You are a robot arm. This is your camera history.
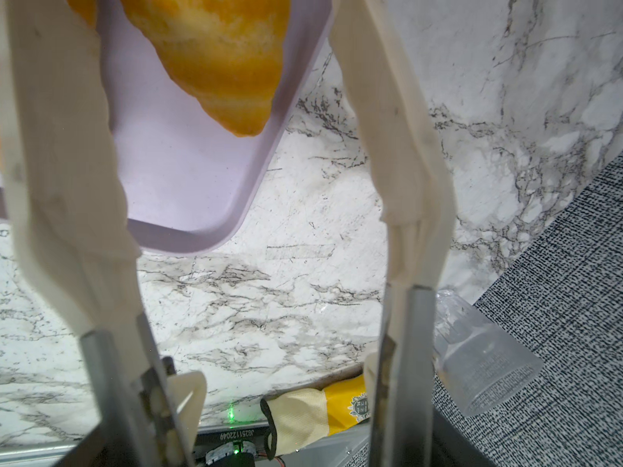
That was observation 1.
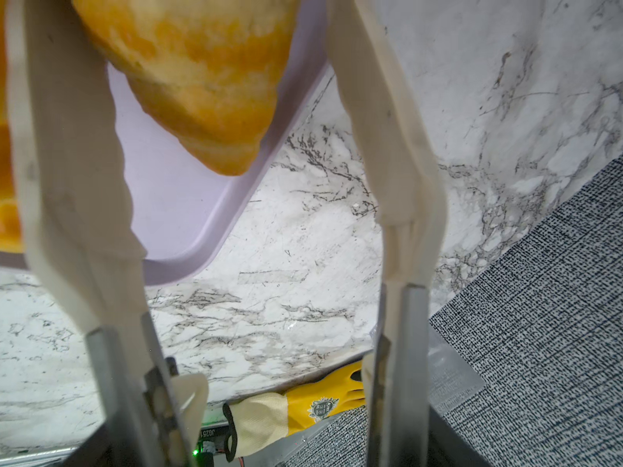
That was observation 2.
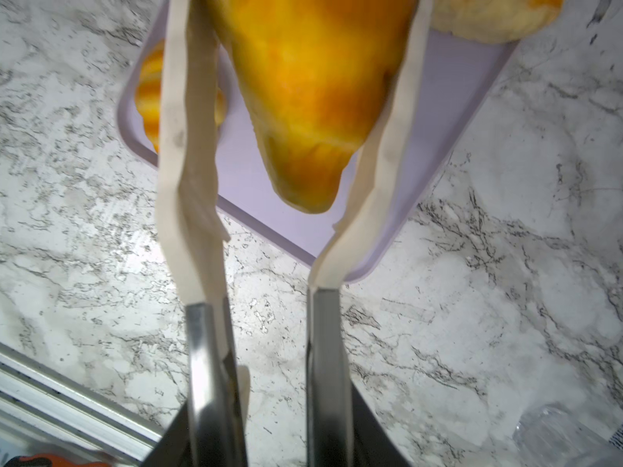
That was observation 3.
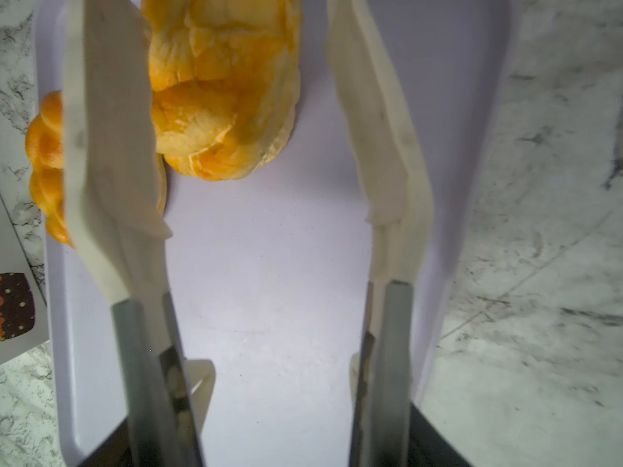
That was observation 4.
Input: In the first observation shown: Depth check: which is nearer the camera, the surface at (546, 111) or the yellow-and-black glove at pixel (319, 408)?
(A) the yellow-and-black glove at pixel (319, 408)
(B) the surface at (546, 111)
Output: (B)
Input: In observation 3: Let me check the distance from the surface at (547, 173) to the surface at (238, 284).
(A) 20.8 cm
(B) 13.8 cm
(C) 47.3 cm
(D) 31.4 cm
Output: (D)
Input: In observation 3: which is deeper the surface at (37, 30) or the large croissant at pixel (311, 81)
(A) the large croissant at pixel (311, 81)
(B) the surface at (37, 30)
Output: (B)
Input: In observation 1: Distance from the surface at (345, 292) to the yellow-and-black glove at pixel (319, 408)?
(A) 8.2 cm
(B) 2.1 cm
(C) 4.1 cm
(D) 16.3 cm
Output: (D)
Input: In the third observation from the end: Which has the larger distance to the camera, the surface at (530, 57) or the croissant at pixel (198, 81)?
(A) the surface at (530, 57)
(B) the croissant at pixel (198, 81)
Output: (A)
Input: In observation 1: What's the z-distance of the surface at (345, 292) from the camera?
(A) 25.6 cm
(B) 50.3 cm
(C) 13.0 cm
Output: (A)
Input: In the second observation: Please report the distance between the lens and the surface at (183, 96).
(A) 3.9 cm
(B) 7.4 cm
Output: (B)
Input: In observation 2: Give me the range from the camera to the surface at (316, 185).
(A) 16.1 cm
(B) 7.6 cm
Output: (A)
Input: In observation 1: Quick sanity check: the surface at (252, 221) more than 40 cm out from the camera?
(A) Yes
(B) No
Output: (B)
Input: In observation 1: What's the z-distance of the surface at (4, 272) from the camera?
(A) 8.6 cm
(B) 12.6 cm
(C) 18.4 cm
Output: (B)
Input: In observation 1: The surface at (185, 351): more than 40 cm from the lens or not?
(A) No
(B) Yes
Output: (A)
